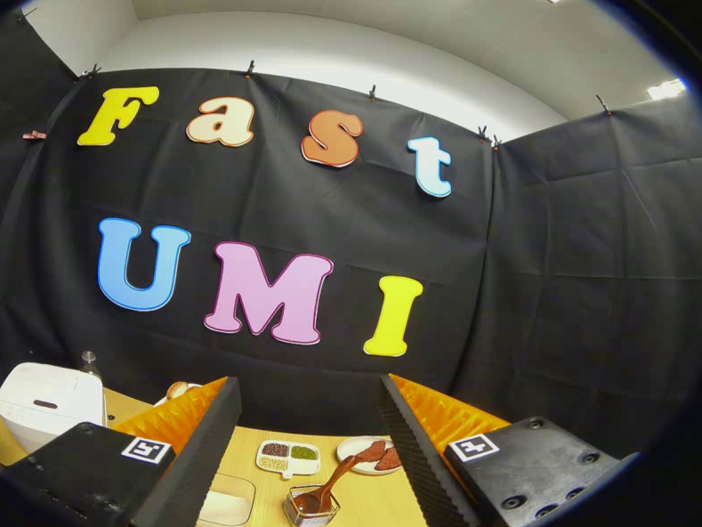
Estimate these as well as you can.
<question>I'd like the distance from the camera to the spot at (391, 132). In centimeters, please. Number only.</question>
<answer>100.9</answer>
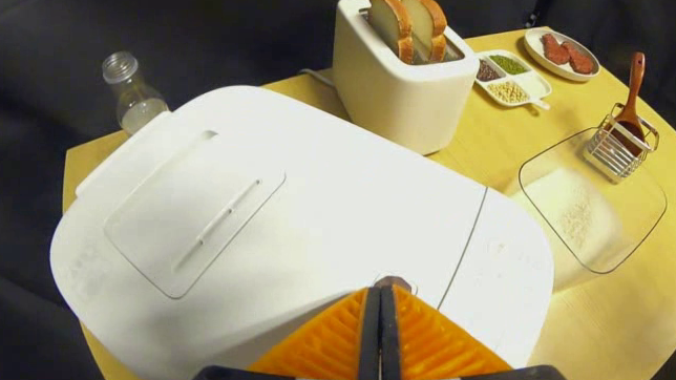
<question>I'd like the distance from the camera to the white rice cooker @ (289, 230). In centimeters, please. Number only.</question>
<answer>17.3</answer>
